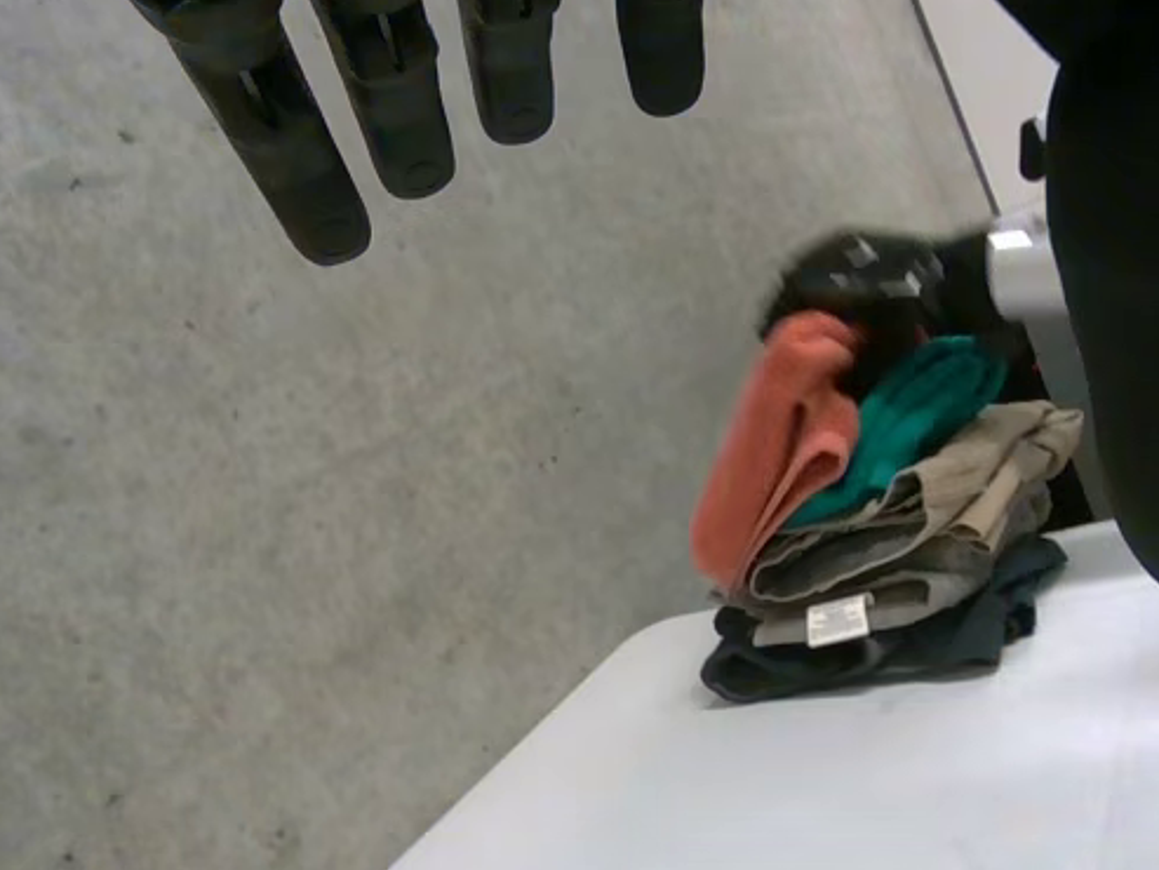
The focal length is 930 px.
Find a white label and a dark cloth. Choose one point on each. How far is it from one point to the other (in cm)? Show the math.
White label: at (838, 621), depth: about 62.6 cm
Dark cloth: at (962, 643), depth: about 59.7 cm
Difference across the image: about 7.7 cm
Depth difference = 62.6 - 59.7 = 2.9 cm
Straight-line distance = sqrt(difference across the image^2 + depth difference^2) = sqrt(7.7^2 + 2.9^2) = 8.2 cm
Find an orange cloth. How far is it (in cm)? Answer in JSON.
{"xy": [791, 438], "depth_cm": 61.1}
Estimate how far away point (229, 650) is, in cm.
66.9
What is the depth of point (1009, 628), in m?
0.614
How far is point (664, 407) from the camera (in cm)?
116.7
